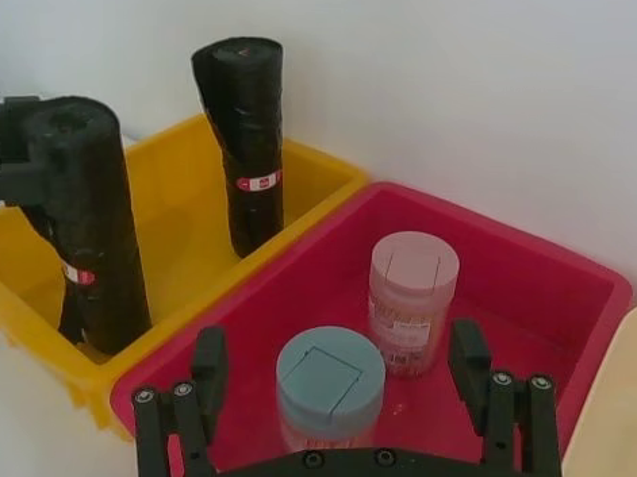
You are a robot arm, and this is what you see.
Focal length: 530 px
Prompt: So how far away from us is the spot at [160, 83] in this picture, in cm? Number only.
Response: 49.5

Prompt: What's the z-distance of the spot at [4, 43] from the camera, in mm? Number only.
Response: 669

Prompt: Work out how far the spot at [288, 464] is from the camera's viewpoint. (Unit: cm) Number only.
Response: 11.3

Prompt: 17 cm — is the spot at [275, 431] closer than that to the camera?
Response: No.

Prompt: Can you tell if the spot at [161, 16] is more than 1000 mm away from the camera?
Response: No.

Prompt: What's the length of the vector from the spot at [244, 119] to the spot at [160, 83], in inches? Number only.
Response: 8.4

